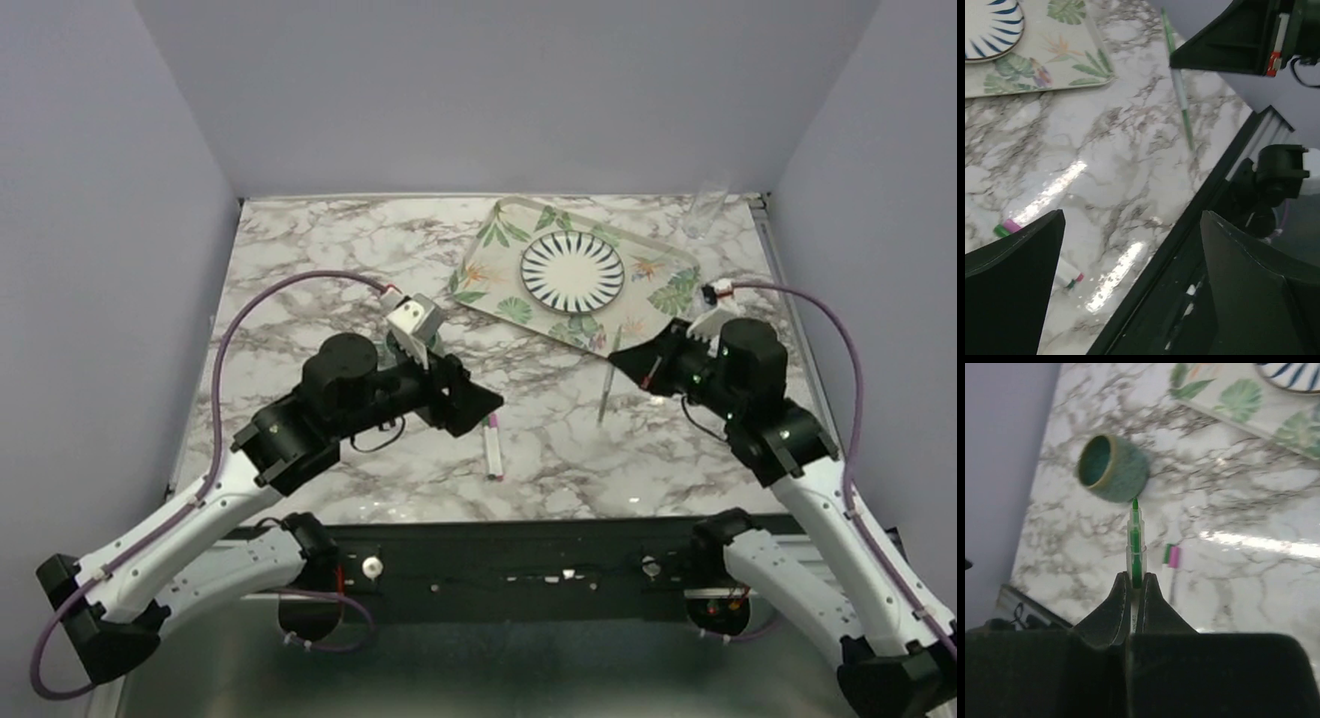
Along the camera's viewing axis, the green core at (1133, 544) is 133 mm out.
In camera coordinates, the spot at pixel (1269, 478) has a depth of 346 mm.
The camera is separated from the green cup at (1112, 466) by 429 mm.
Measured from the camera, the spot at pixel (1083, 410) is 676 mm away.
